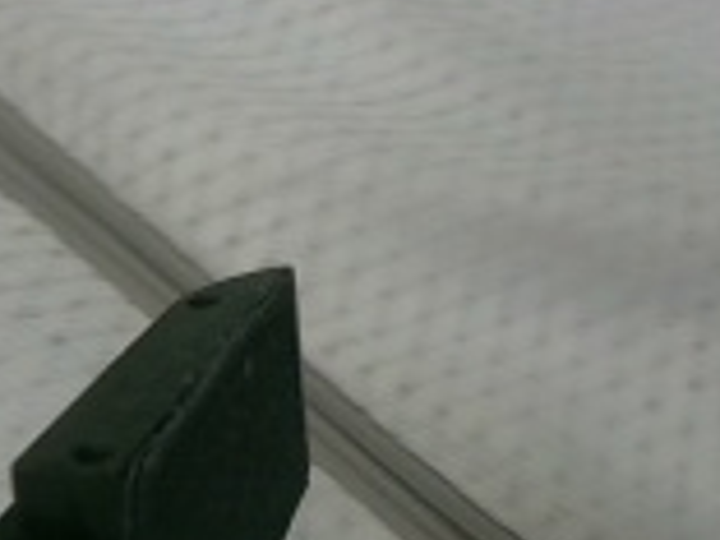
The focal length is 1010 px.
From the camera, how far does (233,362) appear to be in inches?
3.16

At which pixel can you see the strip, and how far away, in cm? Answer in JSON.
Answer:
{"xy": [43, 186], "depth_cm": 17.0}

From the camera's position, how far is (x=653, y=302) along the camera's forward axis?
6.33 inches

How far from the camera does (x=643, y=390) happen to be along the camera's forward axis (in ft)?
0.503

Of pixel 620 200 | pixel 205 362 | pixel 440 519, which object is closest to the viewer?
pixel 205 362

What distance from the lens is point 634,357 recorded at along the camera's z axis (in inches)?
6.15

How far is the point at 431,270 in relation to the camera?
0.535 ft

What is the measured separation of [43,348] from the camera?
0.156 meters

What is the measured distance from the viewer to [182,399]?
2.90 inches

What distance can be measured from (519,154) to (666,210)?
1.09 inches

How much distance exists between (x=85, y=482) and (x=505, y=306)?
0.337 feet

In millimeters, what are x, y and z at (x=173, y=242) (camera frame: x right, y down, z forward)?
(-28, -4, 165)

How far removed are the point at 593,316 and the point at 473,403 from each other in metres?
0.025

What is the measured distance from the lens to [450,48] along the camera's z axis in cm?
18.6

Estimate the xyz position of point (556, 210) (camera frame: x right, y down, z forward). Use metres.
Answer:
(0.034, -0.010, 0.169)

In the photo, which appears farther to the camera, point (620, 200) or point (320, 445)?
point (620, 200)

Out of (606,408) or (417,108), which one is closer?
(606,408)

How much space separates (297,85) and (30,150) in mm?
44
